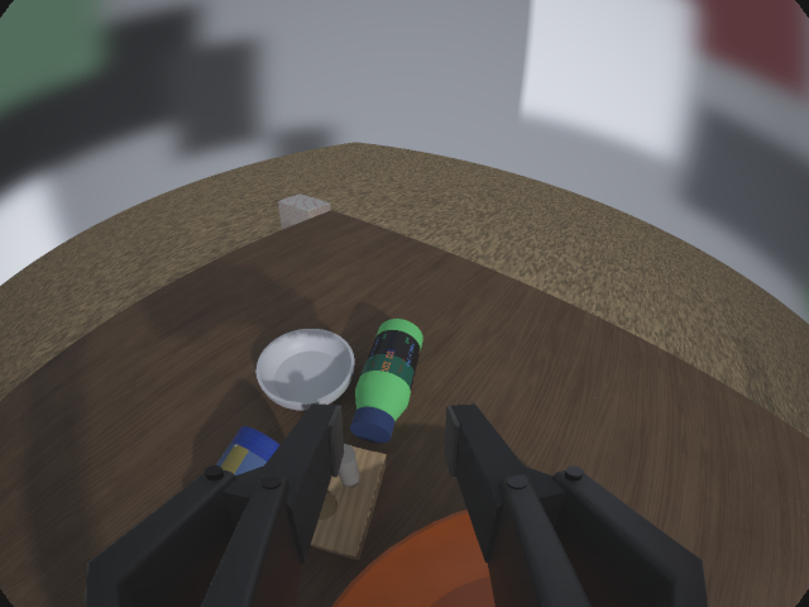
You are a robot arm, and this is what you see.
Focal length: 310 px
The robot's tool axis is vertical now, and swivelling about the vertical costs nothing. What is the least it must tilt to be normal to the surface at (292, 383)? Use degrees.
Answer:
0
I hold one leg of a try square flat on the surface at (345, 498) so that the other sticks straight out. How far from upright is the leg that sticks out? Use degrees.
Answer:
0
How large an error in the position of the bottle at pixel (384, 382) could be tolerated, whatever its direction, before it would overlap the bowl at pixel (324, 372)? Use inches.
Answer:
0.3
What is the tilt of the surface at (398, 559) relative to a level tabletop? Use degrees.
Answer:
57
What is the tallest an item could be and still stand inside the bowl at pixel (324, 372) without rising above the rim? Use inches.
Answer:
0.7
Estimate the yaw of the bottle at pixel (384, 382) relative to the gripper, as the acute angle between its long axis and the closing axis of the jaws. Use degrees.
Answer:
77
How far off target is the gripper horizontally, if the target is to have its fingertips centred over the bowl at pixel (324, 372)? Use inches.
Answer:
5.1
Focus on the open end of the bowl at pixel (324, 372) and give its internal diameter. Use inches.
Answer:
3.2
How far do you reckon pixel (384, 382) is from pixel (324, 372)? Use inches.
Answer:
3.0
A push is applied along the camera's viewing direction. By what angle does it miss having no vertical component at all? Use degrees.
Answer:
38
